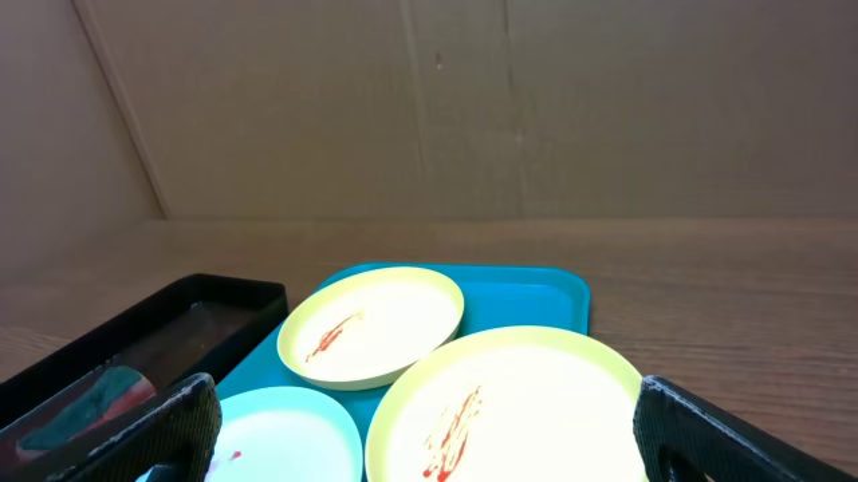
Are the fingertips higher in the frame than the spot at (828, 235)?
No

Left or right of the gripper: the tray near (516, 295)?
Right!

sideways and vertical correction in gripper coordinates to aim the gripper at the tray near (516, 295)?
Right: 3.6 inches, down: 6.6 inches

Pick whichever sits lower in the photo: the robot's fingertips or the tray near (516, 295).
The robot's fingertips

